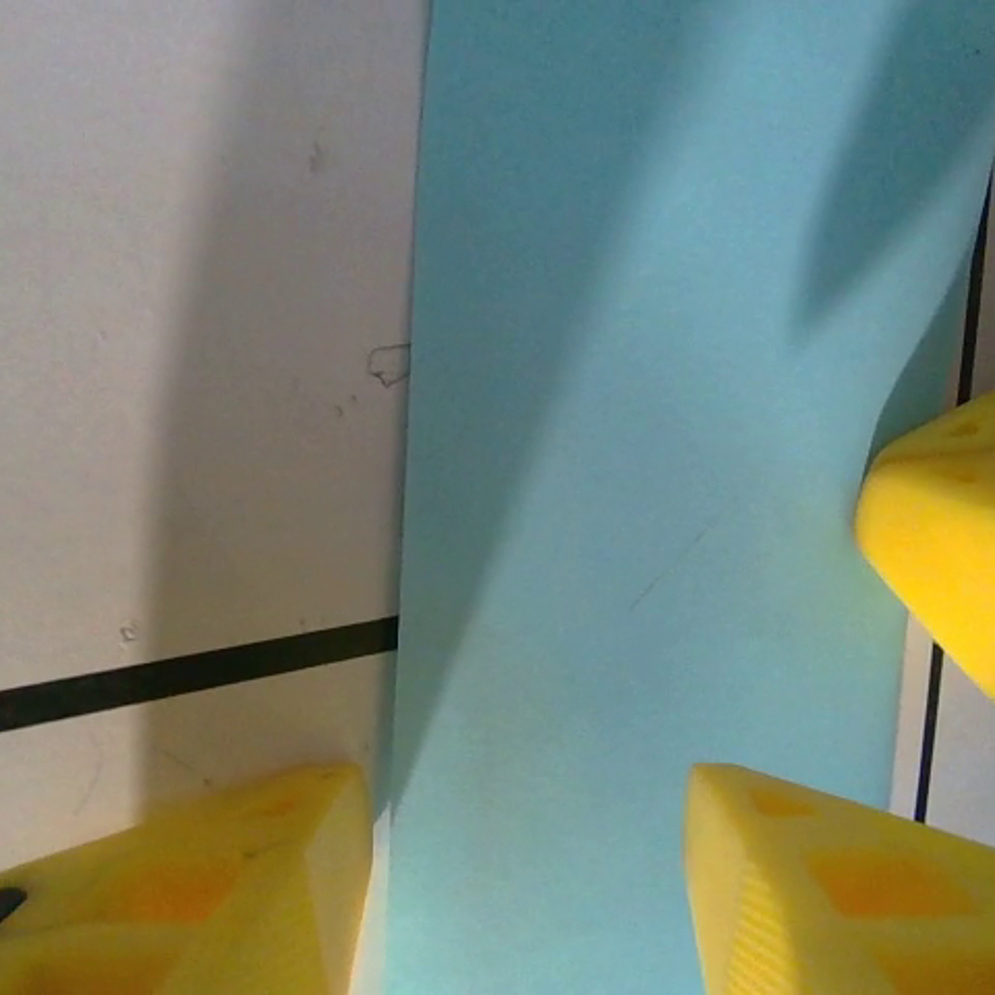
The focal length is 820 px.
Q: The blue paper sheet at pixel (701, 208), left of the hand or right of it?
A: That's right.
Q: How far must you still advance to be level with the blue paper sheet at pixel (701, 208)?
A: Estimated 43 mm.
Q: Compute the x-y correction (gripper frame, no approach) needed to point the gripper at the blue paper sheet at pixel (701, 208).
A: It's 23 mm to the right and 59 mm up.
